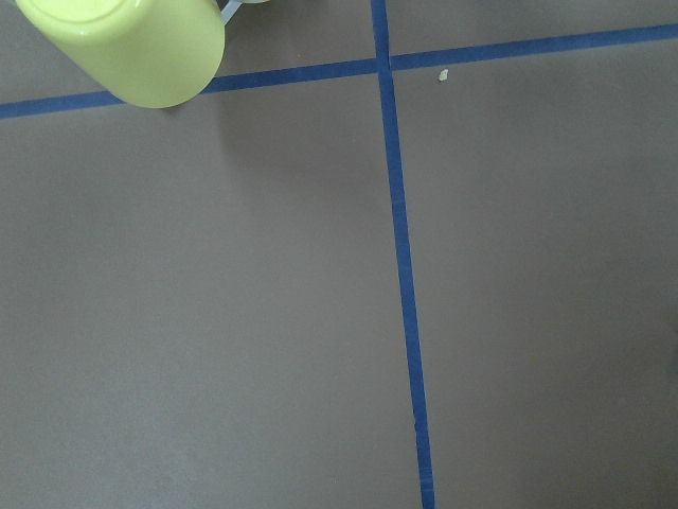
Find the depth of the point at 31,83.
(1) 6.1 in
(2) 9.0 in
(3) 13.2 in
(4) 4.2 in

(3) 13.2 in

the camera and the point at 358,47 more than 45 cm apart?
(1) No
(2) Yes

(1) No

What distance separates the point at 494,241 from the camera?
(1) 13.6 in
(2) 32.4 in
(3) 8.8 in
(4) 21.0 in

(1) 13.6 in

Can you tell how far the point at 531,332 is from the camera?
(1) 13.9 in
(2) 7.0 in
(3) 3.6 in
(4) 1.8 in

(1) 13.9 in

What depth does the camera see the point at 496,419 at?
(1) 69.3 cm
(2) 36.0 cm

(2) 36.0 cm

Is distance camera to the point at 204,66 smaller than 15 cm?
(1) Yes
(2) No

(2) No

